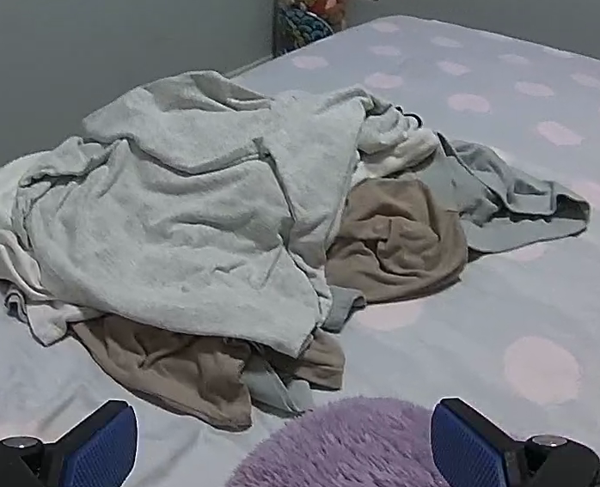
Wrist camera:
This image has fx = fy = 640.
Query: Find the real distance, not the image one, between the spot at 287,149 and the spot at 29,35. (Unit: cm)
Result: I get 108.4 cm.
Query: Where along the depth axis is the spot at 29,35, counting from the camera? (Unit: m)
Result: Depth: 1.367 m.
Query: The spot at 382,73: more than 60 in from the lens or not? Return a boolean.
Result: false
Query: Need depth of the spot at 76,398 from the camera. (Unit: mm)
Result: 459 mm or so.
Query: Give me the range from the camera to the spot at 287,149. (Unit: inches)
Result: Maybe 23.0 in.
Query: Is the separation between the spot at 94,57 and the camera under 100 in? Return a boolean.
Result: true
